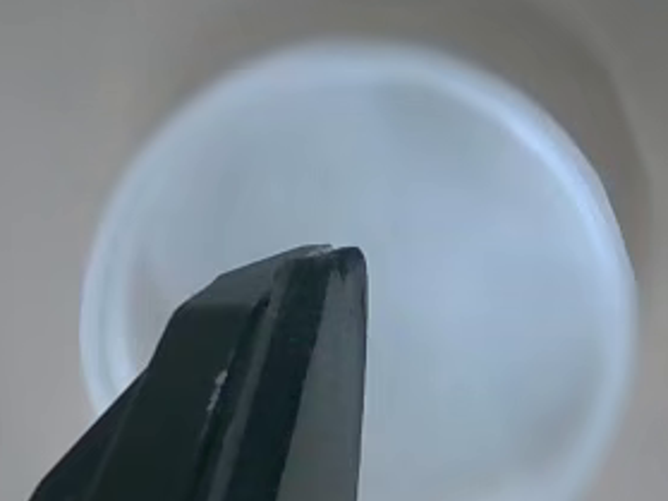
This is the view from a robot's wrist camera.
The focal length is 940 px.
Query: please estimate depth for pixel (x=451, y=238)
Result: 11.6 centimetres.
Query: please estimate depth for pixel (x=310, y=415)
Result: 7.7 centimetres.
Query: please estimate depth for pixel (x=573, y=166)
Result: 11.1 centimetres.
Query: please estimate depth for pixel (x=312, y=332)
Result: 8.2 centimetres.
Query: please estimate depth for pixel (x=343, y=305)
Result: 10.1 centimetres.
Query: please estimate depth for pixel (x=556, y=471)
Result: 10.9 centimetres.
